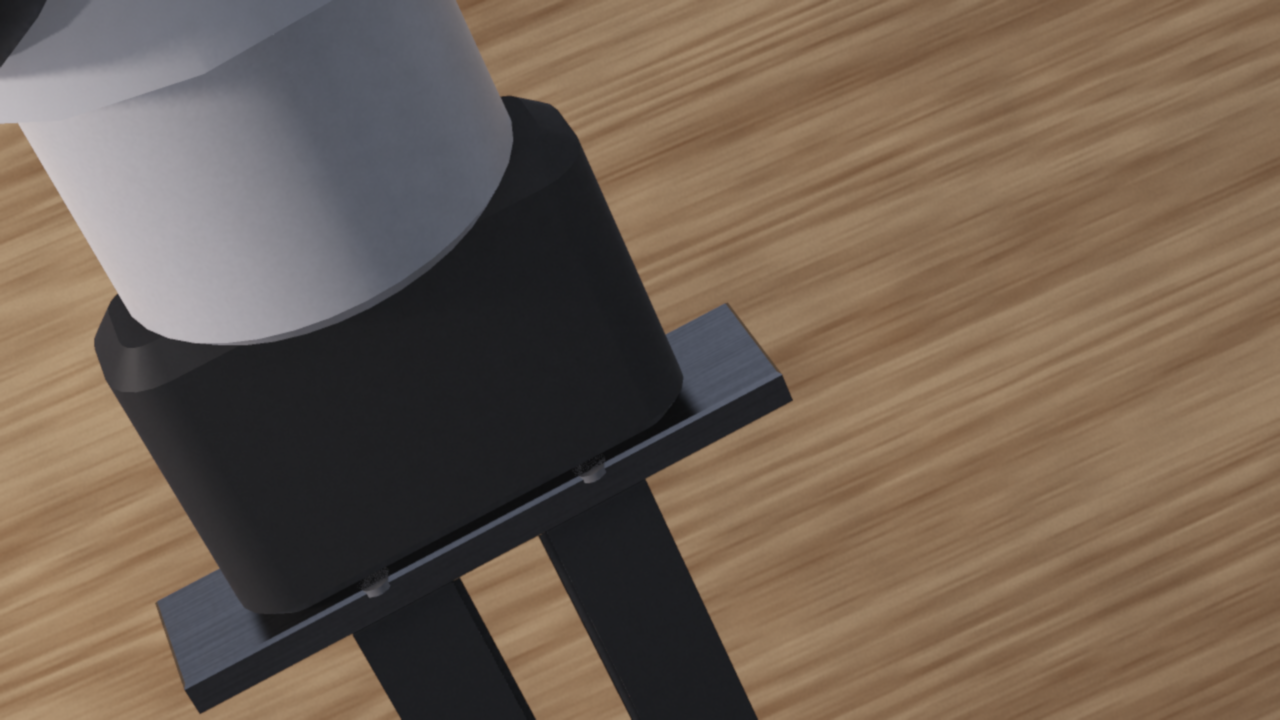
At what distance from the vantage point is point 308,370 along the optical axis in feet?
1.21

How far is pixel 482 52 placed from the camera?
78.9cm

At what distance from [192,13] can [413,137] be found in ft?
0.14

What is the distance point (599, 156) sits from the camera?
78.0 centimetres

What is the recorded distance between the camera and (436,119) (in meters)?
0.34

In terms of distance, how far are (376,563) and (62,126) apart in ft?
0.27

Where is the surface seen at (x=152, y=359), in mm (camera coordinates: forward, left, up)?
(362, 63, 0)

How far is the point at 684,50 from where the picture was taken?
0.79 meters

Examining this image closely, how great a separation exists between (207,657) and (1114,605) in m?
0.40

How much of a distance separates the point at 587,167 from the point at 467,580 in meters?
0.39

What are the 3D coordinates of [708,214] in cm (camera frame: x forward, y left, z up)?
(77.6, -1.9, 4.0)

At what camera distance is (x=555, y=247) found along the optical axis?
0.37 meters

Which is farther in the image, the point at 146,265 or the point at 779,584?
the point at 779,584

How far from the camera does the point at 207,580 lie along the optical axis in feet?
1.33

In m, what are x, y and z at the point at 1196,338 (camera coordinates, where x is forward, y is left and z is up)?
(0.766, -0.152, 0.006)

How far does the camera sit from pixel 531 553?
0.75 m

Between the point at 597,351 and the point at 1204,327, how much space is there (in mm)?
418

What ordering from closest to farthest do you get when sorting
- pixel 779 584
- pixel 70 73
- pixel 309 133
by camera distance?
1. pixel 70 73
2. pixel 309 133
3. pixel 779 584

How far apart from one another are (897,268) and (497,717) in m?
0.38

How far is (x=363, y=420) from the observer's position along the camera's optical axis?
374mm

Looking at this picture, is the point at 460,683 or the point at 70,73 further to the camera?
the point at 460,683

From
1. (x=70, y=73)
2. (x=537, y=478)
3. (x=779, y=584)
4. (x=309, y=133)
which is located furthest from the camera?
(x=779, y=584)
